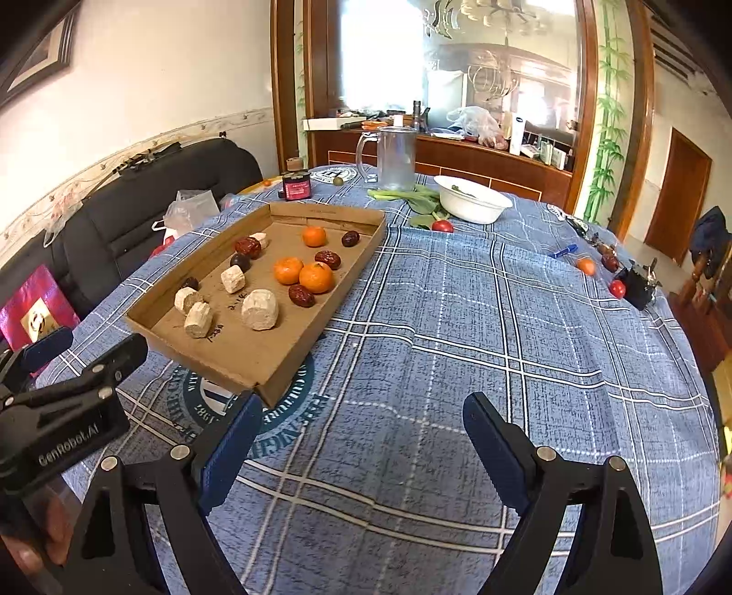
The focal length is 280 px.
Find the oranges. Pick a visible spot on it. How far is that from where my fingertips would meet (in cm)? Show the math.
Where the fingertips would meet: at (364, 393), depth: about 12.9 cm
Oranges: at (316, 277), depth: about 28.1 cm
Forward = object depth - fingertip depth = 28.1 - 12.9 = 15.2 cm
Right of the fingertips: about -4.7 cm
Down from the fingertips: about -7.5 cm
Straight-line distance = sqrt(forward^2 + right^2 + down^2) = sqrt(15.2^2 + (-4.7)^2 + (-7.5)^2) = 17.6 cm
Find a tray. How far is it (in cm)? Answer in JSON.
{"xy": [243, 353], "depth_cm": 23.6}
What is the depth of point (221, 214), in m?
0.475
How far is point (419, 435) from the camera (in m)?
0.184
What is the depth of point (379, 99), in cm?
108.2
